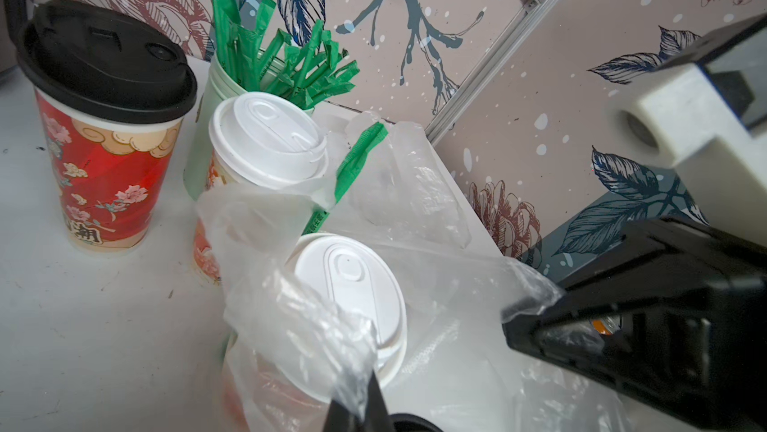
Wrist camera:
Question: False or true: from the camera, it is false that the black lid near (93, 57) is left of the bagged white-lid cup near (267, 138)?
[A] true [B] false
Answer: [B] false

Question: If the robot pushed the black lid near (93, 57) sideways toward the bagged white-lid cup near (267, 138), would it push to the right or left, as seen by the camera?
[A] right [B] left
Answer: [A] right

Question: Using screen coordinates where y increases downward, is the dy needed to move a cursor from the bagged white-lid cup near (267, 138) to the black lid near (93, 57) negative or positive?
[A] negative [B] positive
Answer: [A] negative

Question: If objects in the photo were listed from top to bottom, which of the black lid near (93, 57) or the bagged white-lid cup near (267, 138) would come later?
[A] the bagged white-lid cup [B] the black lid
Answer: [A] the bagged white-lid cup

